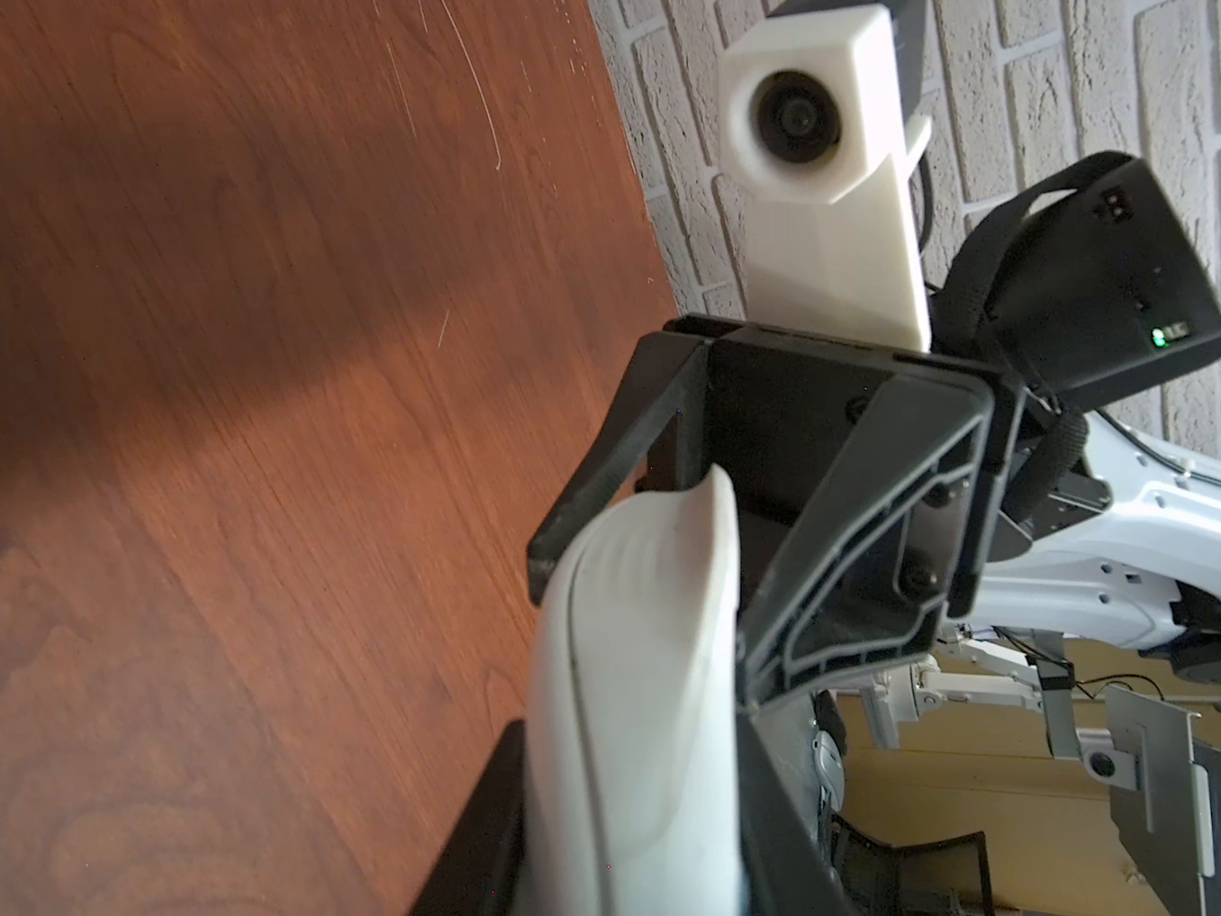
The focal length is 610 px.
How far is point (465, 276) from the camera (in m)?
0.34
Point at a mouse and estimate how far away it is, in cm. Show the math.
Position in the image: (638, 676)
Edge pixels: (531, 691), (734, 691)
Apparent size = 734 - 531 = 203 px
Physical size ≈ 2.5 cm
Distance = focal length × physical size / apparent size = 610 × 2.5 / 203 = 7.5 cm
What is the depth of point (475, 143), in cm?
37.0
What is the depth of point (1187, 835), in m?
0.55
